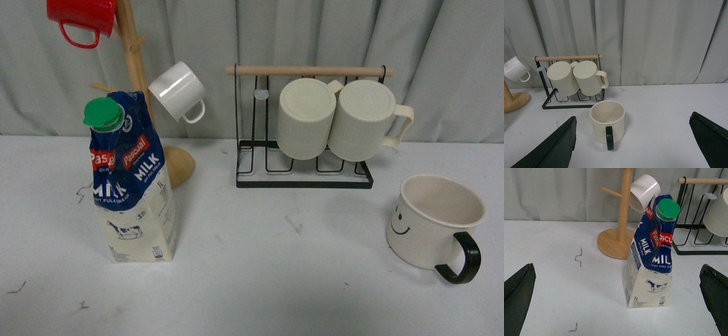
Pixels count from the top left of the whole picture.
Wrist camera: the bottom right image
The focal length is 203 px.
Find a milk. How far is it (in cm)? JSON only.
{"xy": [651, 260], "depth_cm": 31.0}
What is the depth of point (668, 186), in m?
0.55
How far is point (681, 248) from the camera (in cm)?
52.2
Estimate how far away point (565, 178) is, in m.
0.54
